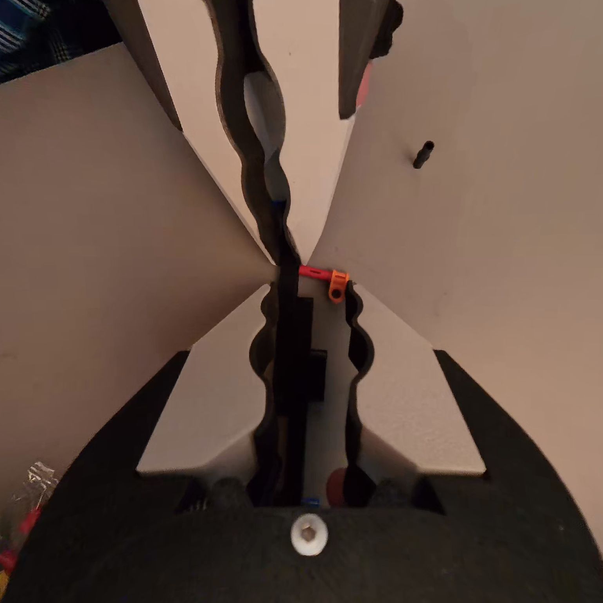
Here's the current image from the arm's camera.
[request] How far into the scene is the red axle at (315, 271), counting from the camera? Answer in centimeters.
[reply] 15.3 centimeters or so.
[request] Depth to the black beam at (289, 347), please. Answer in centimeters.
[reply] Roughly 14.7 centimeters from the viewpoint.
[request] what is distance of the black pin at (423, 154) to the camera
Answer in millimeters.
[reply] Its depth is about 150 millimeters.
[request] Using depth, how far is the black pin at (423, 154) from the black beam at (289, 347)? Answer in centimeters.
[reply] Around 11.1 centimeters, point to point.
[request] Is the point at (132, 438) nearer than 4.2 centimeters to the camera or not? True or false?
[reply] False
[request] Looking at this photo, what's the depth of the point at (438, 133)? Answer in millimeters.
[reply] The point at (438, 133) sits about 164 millimeters away.
